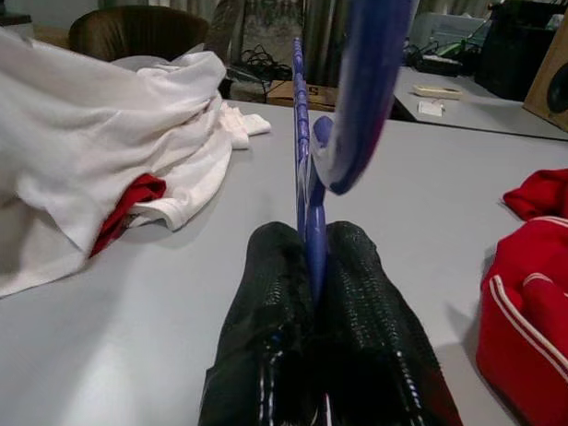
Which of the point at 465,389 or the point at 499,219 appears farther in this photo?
the point at 499,219

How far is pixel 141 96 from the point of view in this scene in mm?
401

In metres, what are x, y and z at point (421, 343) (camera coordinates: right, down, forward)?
(0.023, 0.022, 0.061)

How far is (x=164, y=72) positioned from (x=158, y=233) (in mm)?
231

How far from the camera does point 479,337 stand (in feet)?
0.837

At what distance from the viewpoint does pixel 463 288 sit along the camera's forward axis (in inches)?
12.62

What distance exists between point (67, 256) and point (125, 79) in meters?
0.200

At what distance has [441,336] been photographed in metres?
0.272

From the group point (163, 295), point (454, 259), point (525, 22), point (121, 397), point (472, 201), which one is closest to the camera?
point (121, 397)

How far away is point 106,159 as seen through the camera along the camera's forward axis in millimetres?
329

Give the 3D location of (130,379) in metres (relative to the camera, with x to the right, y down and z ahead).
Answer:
(-0.092, 0.099, 0.219)

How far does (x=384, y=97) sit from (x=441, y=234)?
1.220ft

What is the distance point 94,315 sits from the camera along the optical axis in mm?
255

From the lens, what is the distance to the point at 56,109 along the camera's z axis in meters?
0.302

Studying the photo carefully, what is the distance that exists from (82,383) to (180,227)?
6.34 inches

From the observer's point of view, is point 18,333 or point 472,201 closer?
point 18,333

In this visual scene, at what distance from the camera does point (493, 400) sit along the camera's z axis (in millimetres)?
231

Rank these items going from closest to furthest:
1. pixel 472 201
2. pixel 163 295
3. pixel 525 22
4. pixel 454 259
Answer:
pixel 163 295
pixel 454 259
pixel 472 201
pixel 525 22

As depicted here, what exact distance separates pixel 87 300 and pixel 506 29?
1231 mm

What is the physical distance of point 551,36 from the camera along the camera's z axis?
0.905 meters

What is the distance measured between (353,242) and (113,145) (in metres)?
0.324

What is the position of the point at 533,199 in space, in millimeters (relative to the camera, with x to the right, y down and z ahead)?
(302, -16, 445)

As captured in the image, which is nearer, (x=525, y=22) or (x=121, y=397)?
(x=121, y=397)
